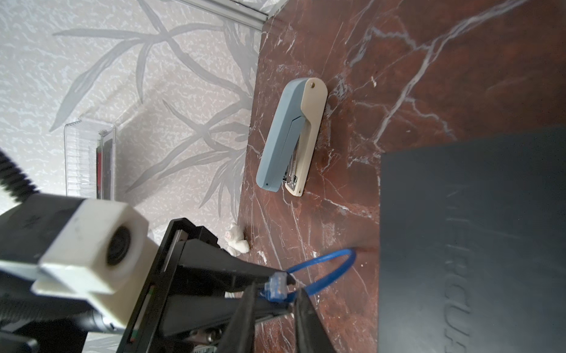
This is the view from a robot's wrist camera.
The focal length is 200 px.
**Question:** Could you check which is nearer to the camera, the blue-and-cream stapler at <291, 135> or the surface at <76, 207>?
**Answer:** The surface at <76, 207>

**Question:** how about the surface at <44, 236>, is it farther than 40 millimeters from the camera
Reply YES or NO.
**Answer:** YES

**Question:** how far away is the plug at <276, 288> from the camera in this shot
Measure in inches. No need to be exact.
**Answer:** 5 inches

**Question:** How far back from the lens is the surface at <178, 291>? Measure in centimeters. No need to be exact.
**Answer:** 14 centimeters

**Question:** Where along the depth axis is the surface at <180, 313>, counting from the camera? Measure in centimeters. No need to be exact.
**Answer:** 12 centimeters

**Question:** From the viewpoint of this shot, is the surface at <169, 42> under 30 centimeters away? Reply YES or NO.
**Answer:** NO

